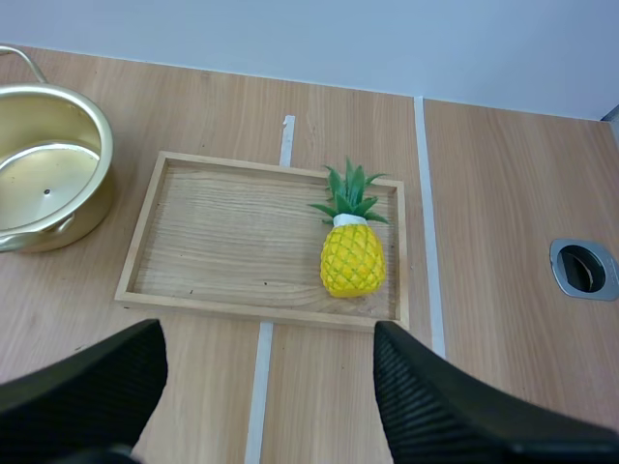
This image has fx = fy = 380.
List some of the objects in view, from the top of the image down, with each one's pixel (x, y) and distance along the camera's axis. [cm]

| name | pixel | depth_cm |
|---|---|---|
| gold metal pot | [56, 186] | 37.3 |
| wooden tray | [212, 236] | 37.0 |
| yellow toy pineapple | [352, 255] | 31.5 |

